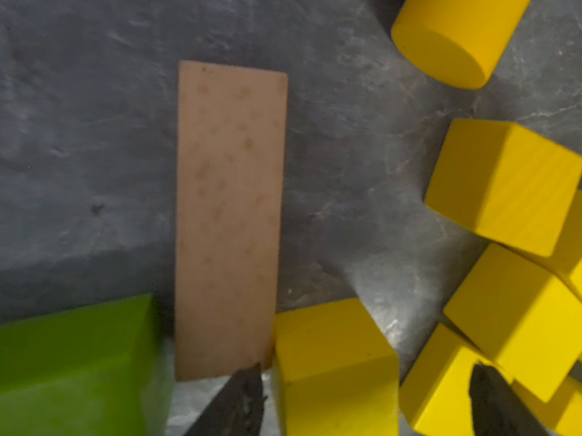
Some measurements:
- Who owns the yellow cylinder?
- I can't tell from the photo who owns it.
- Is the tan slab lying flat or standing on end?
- The tan slab is lying flat.
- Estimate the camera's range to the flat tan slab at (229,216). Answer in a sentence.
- The camera is separated from the flat tan slab at (229,216) by 0.098 m.
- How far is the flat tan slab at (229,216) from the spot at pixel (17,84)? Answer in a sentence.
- The vector from the flat tan slab at (229,216) to the spot at pixel (17,84) has a length of 0.056 m.
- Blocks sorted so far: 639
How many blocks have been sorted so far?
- 639 blocks
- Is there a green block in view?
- Yes, there is a green block at the lower left.
